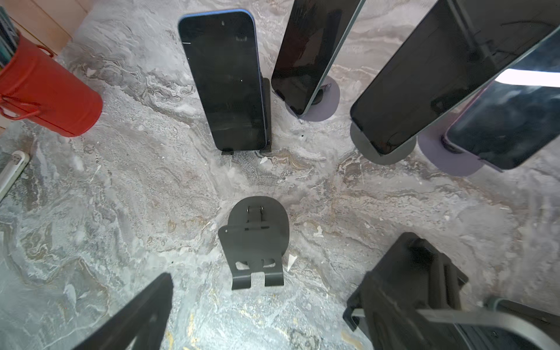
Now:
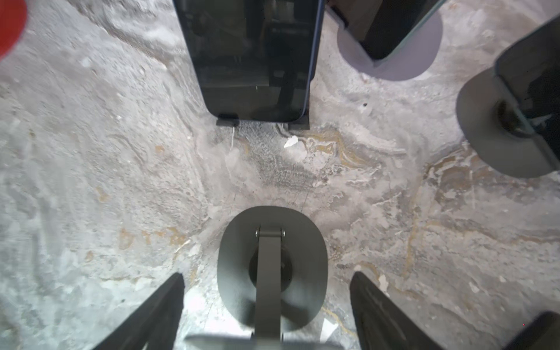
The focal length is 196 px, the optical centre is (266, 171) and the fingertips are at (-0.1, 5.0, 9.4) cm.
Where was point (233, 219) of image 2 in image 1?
[234, 206]
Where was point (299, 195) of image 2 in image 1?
[270, 188]
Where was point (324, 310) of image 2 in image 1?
[289, 249]
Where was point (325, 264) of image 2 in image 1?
[287, 224]
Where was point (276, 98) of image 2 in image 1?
[255, 135]
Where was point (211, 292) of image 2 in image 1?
[223, 249]
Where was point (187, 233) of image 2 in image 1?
[208, 218]
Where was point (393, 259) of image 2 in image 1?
[324, 216]
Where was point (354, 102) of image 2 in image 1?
[296, 135]
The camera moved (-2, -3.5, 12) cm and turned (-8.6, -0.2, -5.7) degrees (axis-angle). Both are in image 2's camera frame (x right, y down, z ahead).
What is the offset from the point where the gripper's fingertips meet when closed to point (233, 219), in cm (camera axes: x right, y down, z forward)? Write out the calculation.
Same point in image 1: (234, 206)
Lens distortion: small
Without the rotation = (234, 206) rotated by (8.6, 0.2, 5.7) degrees = (233, 173)
Disparity in y = 173 - 219 = -46 px
Pixels from centre = 173 - 171 = 2 px
Depth = (focal length * move down - pixels from centre * move ahead) / disparity = (196 * (-3.5) - 2 * 12) / (-46) = (-686 - 24) / (-46) = -710 / (-46) = 15.4 cm
Right of the camera ≈ -2.6 cm
Down from the camera ≈ 3.5 cm
Offset = (right, down, depth) - fingertips = (-2.6, 3.5, 15.4) - (-0.1, 5.0, 9.4) = (-2.5, -1.5, 6.0) cm
Between the fingers? no
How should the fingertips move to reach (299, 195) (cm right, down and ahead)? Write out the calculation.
Same point in image 1: (270, 188)
Lens distortion: small
Without the rotation = (270, 188) rotated by (8.6, 0.2, 5.7) degrees = (270, 159)
Disparity in y = 159 - 195 = -36 px
Pixels from centre = 159 - 171 = -12 px
Depth = (focal length * move down - pixels from centre * move ahead) / disparity = (196 * (-3.5) - (-12) * 12) / (-36) = (-686 - (-144)) / (-36) = -542 / (-36) = 15.1 cm
Right of the camera ≈ 2.6 cm
Down from the camera ≈ 1.7 cm
Offset = (right, down, depth) - fingertips = (2.6, 1.7, 15.1) - (-0.1, 5.0, 9.4) = (2.7, -3.3, 5.7) cm
Between the fingers? no
